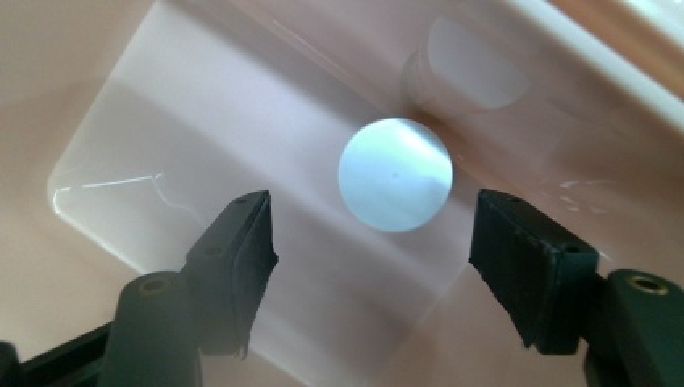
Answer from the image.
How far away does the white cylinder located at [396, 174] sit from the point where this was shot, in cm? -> 12.3
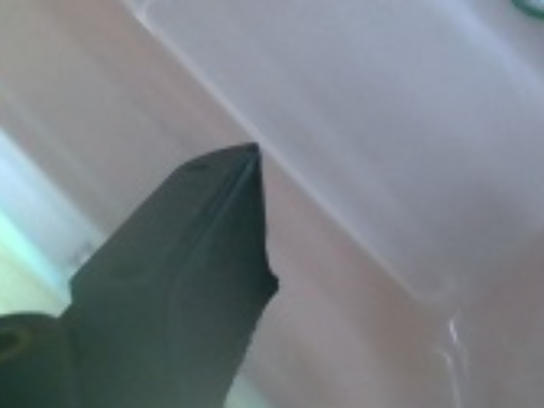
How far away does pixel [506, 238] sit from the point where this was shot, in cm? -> 25.1
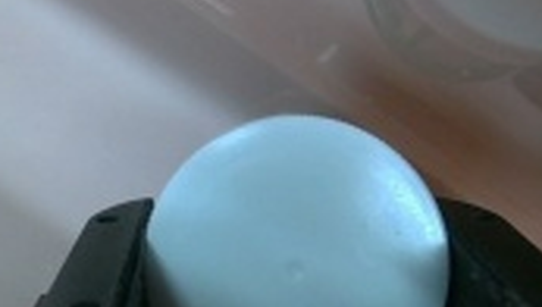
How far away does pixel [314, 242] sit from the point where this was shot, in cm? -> 8.3
